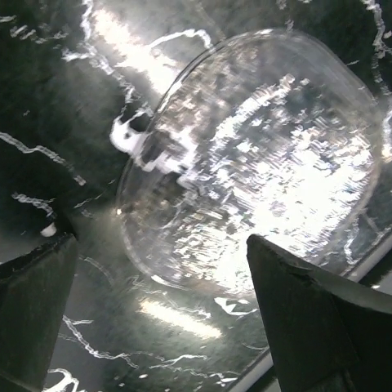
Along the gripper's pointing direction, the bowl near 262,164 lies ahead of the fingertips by 40 mm.
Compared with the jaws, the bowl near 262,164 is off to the right.
